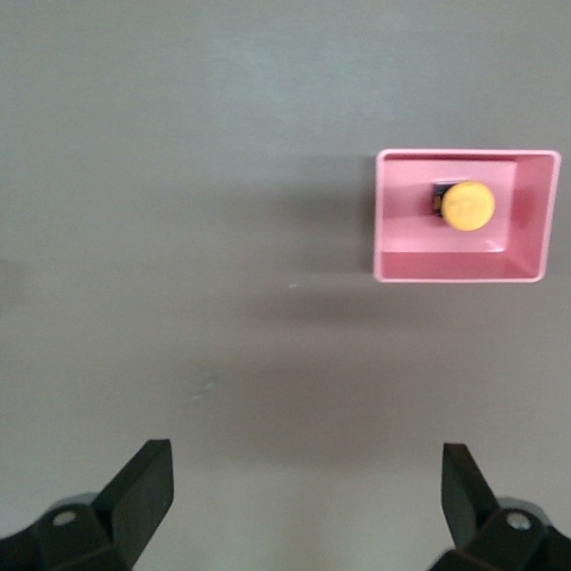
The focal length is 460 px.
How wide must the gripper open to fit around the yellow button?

4.1 cm.

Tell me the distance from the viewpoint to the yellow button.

35.7 cm.

